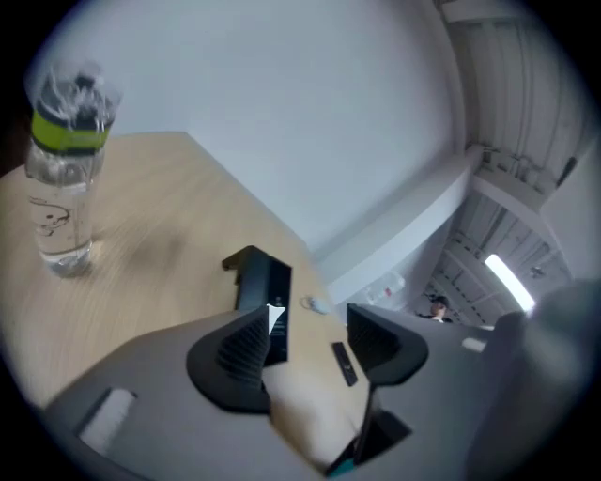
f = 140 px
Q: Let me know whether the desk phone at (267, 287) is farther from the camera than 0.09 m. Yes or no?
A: Yes
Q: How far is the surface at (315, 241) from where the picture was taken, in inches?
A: 44.3 in
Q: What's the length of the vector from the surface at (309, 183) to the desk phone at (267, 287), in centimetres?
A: 72.6 cm
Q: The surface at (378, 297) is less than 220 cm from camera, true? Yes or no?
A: Yes
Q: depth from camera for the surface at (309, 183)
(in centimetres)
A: 80.6 cm
